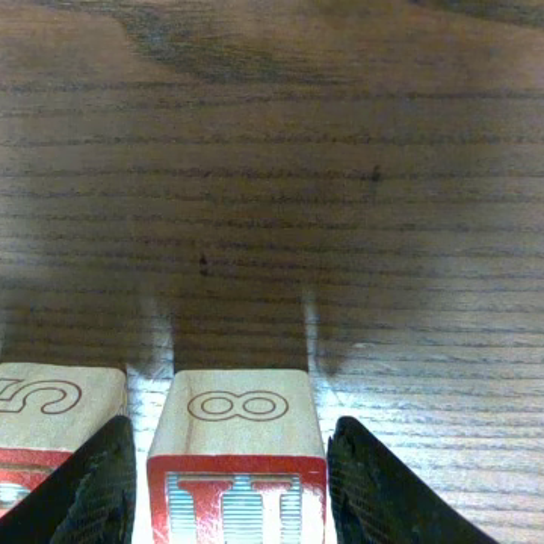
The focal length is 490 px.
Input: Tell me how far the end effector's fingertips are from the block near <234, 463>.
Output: 1.8 centimetres
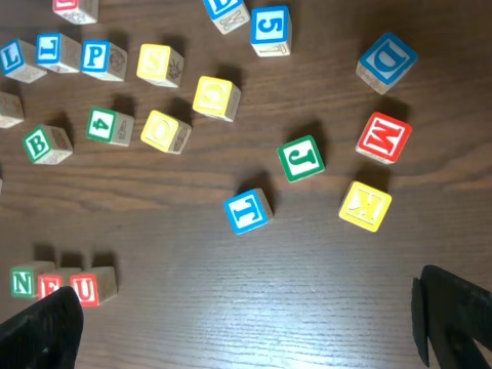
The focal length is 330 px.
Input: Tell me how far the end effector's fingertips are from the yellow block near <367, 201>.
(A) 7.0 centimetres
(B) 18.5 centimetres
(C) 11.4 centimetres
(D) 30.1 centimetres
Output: (B) 18.5 centimetres
